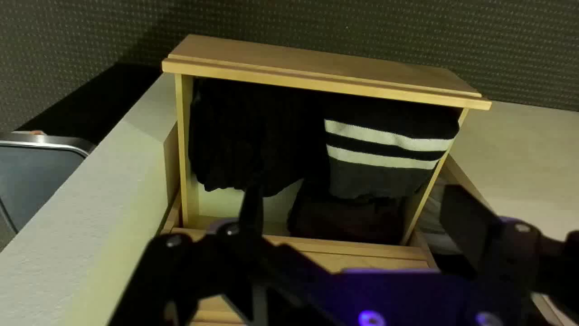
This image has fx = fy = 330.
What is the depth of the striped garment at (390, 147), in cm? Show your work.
Real size: about 25.3 cm
Opposite edges: (326, 147), (448, 147)
Apparent size = 448 - 326 = 122 px
Distance from the camera = focal length * real size / apparent size = 330 * 25.3 / 122 = 68.4 cm
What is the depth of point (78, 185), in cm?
60.0
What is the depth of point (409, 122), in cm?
65.9
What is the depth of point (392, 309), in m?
0.08
